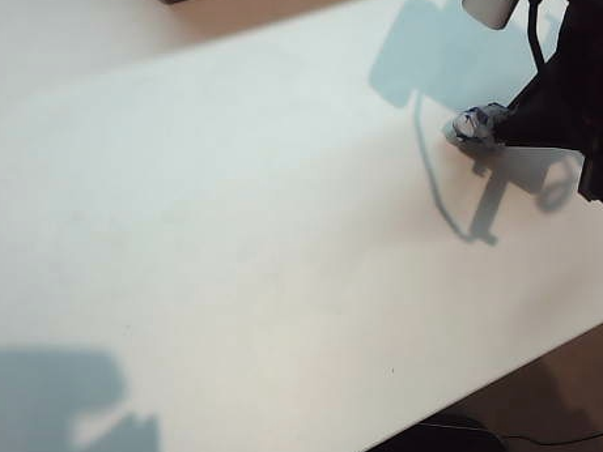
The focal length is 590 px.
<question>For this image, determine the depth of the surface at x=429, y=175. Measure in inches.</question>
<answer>about 14.4 in</answer>
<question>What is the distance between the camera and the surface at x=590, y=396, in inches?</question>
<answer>about 42.0 in</answer>
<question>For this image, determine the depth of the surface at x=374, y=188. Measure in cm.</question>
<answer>about 35.5 cm</answer>
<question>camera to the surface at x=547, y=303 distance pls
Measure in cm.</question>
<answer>about 35.6 cm</answer>
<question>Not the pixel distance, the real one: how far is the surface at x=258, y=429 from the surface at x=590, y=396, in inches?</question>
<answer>about 38.2 in</answer>
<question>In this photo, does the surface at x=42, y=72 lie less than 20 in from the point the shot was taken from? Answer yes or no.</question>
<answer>yes</answer>
